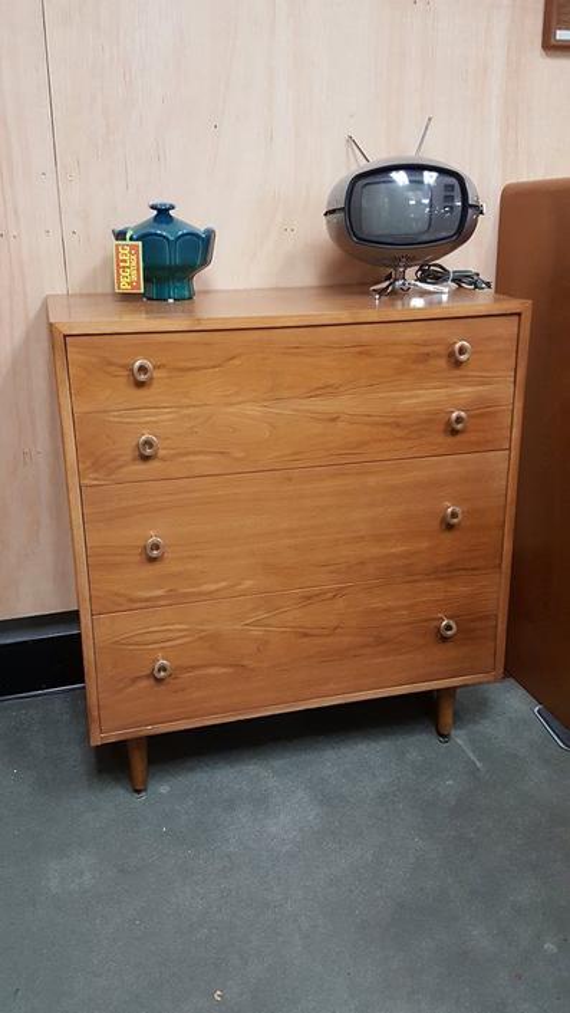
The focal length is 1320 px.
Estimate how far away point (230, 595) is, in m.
2.682
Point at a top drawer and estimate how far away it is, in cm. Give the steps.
Pixel: (287, 364)
Edges: (72, 377), (516, 347)
Apparent span = √((516 - 72)² + (377 - 347)²) = 445 px
True span ≈ 85.7 cm
Depth = focal length · true span / apparent span = 1320 · 85.7 / 445 = 254.2 cm
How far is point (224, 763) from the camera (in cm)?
293.0
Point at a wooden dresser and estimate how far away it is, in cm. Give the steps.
Pixel: (286, 500)
Edges: (79, 595), (523, 388)
Apparent span = √((523 - 79)² + (595 - 388)²) = 490 px
True span ≈ 98.3 cm
Depth = focal length · true span / apparent span = 1320 · 98.3 / 490 = 264.8 cm
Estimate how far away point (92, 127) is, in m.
2.852
